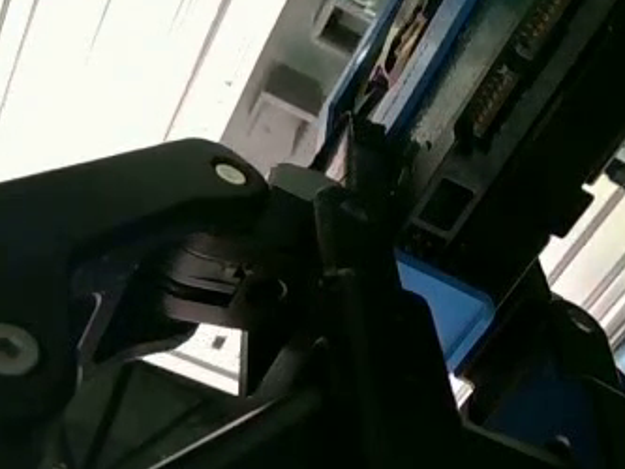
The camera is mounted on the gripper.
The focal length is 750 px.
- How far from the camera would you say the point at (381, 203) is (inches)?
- 4.9 in.
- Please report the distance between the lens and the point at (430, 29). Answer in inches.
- 6.0 in.
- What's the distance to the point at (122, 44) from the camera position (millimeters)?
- 486 mm.
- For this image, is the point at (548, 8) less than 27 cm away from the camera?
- Yep.
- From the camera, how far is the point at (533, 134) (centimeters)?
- 11.4 cm.
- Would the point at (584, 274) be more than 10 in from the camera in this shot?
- Yep.
